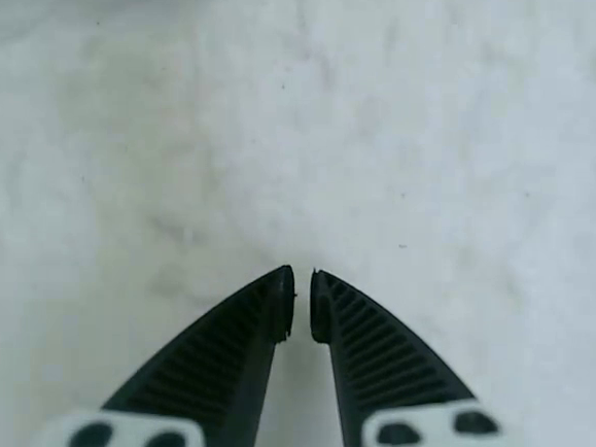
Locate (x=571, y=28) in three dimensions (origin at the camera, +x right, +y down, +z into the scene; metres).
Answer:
(0.077, -0.055, 0.127)

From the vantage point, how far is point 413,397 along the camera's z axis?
8.5 cm

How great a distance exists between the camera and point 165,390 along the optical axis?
0.296 feet

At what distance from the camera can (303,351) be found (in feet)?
0.448

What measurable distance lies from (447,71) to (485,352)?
3.14 inches

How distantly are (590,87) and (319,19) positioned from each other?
0.080 meters

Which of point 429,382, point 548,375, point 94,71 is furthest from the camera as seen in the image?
point 94,71

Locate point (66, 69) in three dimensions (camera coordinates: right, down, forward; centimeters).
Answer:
(-7.6, -5.1, 15.6)

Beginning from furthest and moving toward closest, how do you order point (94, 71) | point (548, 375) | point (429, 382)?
1. point (94, 71)
2. point (548, 375)
3. point (429, 382)

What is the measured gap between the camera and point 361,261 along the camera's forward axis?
0.437ft

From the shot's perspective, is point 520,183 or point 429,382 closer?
point 429,382

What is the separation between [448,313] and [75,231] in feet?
0.383

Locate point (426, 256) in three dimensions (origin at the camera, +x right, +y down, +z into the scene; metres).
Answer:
(0.036, 0.009, 0.130)

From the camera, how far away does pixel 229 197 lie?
0.142m

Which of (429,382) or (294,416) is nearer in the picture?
(429,382)

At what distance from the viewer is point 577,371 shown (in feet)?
0.396

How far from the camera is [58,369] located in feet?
0.489

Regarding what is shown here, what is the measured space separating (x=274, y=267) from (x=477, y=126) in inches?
2.80

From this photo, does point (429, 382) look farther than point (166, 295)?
No

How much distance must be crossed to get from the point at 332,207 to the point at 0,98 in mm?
119

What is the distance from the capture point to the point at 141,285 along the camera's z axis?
0.145 metres

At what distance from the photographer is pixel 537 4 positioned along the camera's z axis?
12.9cm

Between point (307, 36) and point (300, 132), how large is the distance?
3.0 cm
